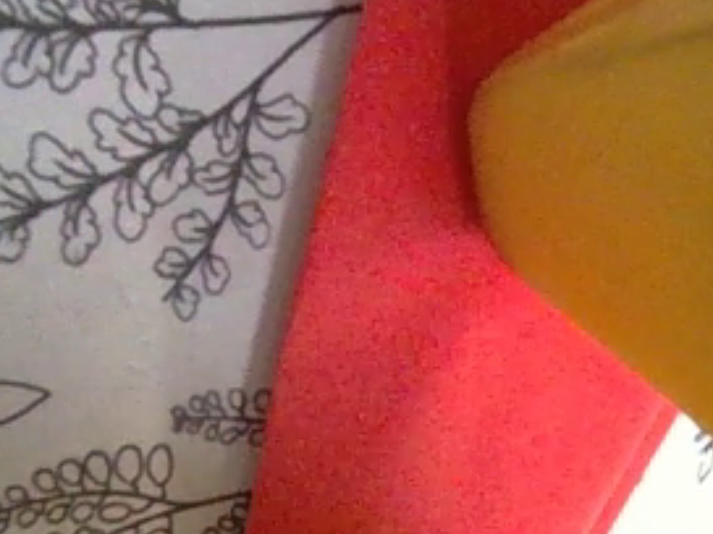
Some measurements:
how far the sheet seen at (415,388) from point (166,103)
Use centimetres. 3.1 centimetres.
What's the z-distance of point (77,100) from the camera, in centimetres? 7.1 centimetres.
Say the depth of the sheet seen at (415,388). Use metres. 0.086 metres.
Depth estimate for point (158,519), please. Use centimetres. 7.7 centimetres.
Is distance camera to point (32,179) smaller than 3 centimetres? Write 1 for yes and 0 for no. 0
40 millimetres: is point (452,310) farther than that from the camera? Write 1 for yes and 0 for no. 1
